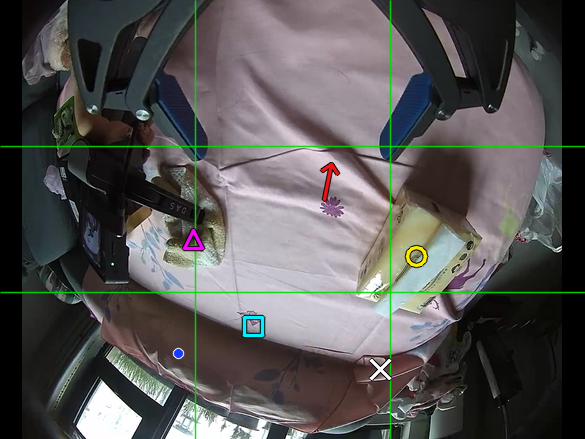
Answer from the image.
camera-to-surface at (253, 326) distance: 15.3 inches.
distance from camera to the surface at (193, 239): 9.3 inches.
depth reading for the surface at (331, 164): 7.3 inches.
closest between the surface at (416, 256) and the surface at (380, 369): The surface at (416, 256).
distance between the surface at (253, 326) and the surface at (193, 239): 10.0 inches.
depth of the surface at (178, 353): 15.9 inches.
